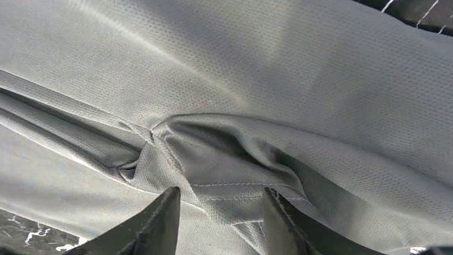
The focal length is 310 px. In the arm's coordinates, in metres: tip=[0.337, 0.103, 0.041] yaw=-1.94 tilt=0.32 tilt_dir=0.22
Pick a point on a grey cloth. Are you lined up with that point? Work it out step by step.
Grey cloth: pixel (221, 78)
Spot straight below the gripper: (222, 184)
Gap right in the picture ≈ -0.001 m
Gap up in the picture ≈ 0.052 m
Picture right, in the arm's axes = (cos(yaw), sin(yaw)) = (cos(-1.94), sin(-1.94)) = (-0.361, -0.933)
Picture up, in the arm's axes = (-sin(yaw), cos(yaw)) = (0.933, -0.361)
Move = gap right · picture right + gap up · picture up = -0.001 · (-0.361, -0.933) + 0.052 · (0.933, -0.361) = (0.049, -0.018) m
Target = tip + move = (0.337, 0.103) + (0.049, -0.018) = (0.386, 0.085) m
Distance to move = √(0.049² + (-0.018)²) = 0.052 m
Lined up (within 0.02 m)? 0.052 ≥ 0.02, so no
